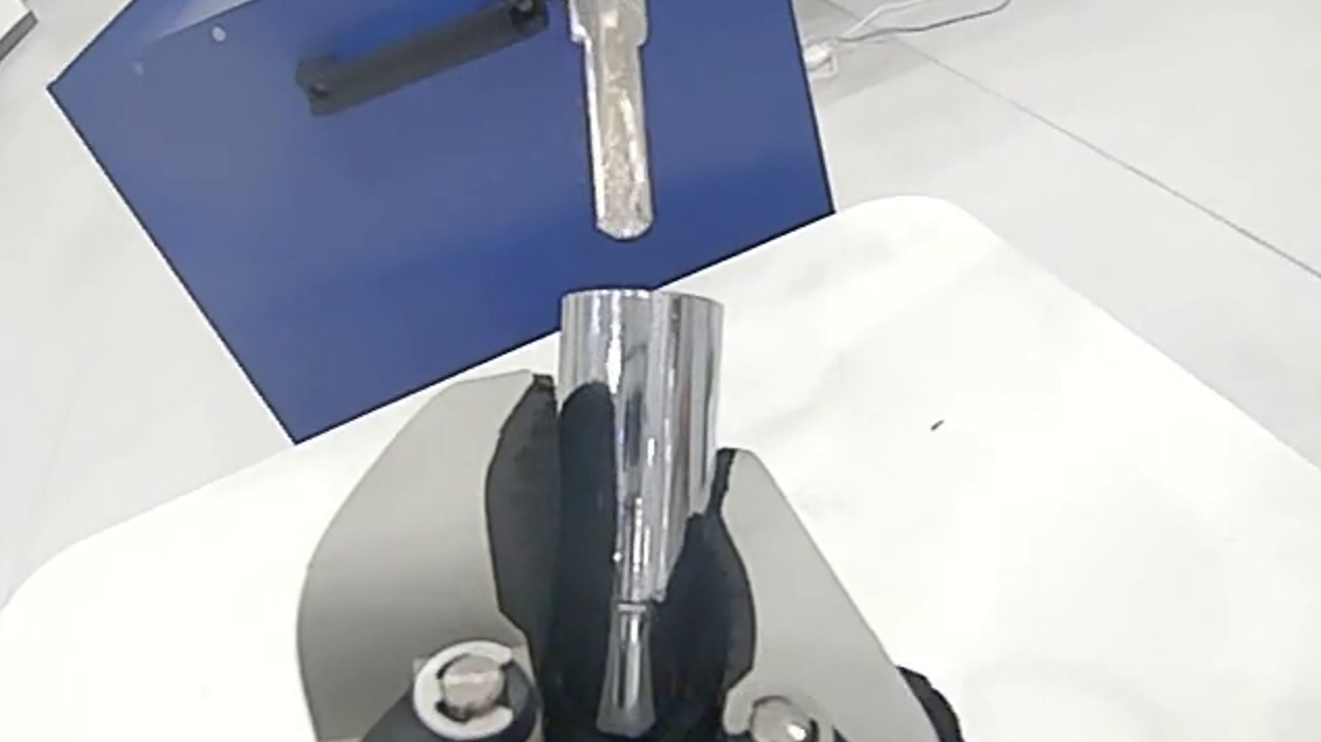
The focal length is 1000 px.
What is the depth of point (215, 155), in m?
0.571
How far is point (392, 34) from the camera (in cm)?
54.5
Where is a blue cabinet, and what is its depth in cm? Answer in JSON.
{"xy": [342, 73], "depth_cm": 53.3}
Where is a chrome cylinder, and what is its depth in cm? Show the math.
Pixel: (636, 447)
Edge pixels: (618, 734), (642, 291)
Size in pixels = sqrt((642 - 618)^2 + (734 - 291)^2) = 444 px
True size: about 4.9 cm
Distance = focal length * true size / size in pixels = 1000 * 4.9 / 444 = 11.0 cm
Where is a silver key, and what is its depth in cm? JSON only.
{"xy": [619, 121], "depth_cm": 13.8}
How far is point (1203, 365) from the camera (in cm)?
129.6
